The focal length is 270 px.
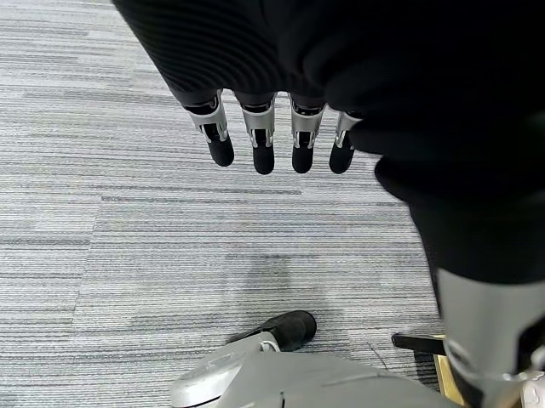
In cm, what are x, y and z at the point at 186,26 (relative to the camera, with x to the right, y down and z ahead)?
(-2.3, -4.9, 6.8)

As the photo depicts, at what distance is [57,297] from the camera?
0.530 m

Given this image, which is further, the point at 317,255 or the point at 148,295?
the point at 317,255

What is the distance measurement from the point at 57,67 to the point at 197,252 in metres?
0.659

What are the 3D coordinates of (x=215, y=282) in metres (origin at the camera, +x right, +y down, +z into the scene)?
(-0.137, 0.138, 0.576)

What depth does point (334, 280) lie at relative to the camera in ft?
2.002

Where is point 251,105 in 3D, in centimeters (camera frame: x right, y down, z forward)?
(-1.4, -5.8, 13.5)

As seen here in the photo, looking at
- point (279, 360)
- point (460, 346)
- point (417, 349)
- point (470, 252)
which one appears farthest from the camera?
point (417, 349)

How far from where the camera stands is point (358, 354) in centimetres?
56.0

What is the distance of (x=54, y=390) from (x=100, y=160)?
482mm

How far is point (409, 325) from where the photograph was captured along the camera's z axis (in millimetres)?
595

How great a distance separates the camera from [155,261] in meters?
0.576

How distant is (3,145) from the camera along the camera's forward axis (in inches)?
24.65

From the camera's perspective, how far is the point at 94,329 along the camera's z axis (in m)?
0.518

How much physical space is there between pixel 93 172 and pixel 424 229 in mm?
742

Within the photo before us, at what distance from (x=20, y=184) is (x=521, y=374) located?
855 millimetres

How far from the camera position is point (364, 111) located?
0.207ft

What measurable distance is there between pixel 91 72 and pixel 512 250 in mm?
967

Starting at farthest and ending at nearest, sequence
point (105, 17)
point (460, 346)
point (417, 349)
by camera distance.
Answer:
1. point (105, 17)
2. point (417, 349)
3. point (460, 346)

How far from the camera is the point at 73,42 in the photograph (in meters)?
0.763

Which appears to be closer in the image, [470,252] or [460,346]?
[470,252]

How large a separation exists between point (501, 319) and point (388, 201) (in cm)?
66.3

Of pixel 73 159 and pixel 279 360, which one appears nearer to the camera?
pixel 279 360
